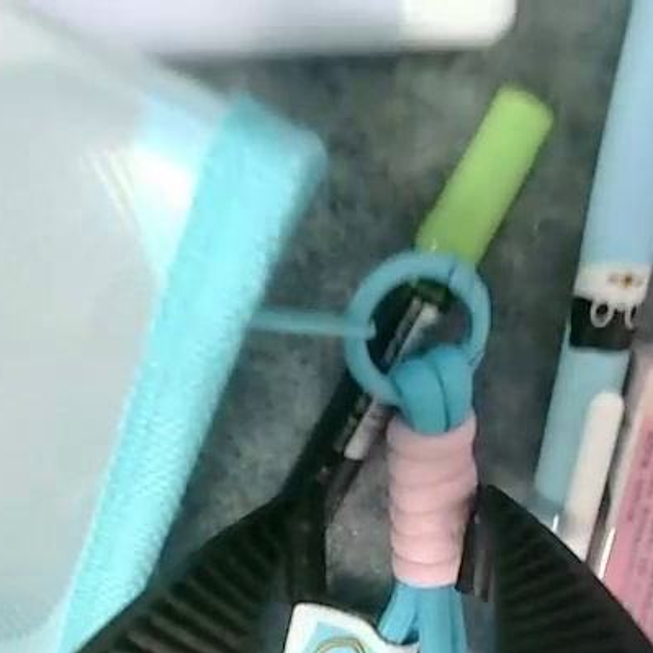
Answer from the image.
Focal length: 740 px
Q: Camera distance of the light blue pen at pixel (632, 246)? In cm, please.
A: Roughly 11.4 cm.
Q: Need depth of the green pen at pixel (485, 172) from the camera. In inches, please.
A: Roughly 4.5 in.
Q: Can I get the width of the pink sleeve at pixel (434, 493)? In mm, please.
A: Roughly 14 mm.
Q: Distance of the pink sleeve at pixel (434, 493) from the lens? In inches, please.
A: Roughly 4.8 in.
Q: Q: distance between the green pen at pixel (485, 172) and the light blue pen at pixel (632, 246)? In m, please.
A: Roughly 0.025 m.
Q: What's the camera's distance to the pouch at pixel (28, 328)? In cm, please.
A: Roughly 12.5 cm.
